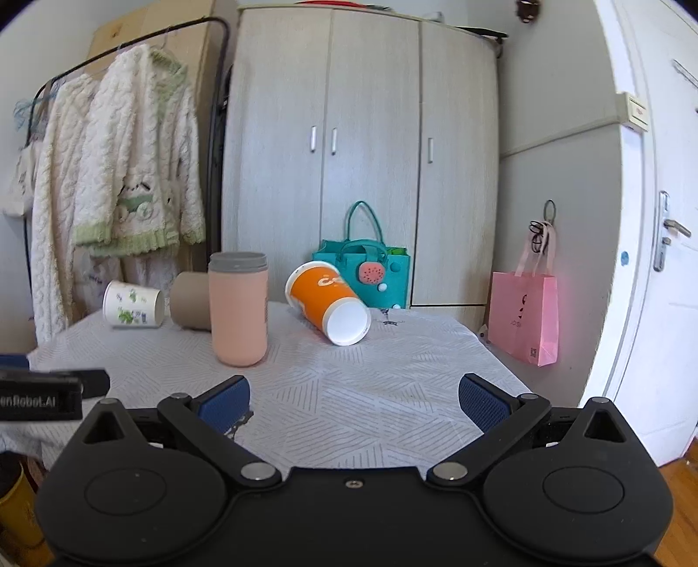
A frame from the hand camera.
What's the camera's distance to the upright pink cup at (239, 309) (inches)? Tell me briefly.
The distance between the lens and the upright pink cup at (239, 309) is 11.7 inches.
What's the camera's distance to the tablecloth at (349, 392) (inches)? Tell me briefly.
The distance between the lens and the tablecloth at (349, 392) is 11.4 inches.
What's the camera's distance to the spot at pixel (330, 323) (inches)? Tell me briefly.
The distance between the lens and the spot at pixel (330, 323) is 14.9 inches.
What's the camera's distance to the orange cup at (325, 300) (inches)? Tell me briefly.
The distance between the lens and the orange cup at (325, 300) is 15.7 inches.
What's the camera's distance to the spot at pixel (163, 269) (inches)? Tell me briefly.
The distance between the lens and the spot at pixel (163, 269) is 40.6 inches.
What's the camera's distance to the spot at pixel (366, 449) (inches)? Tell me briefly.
The distance between the lens and the spot at pixel (366, 449) is 8.5 inches.
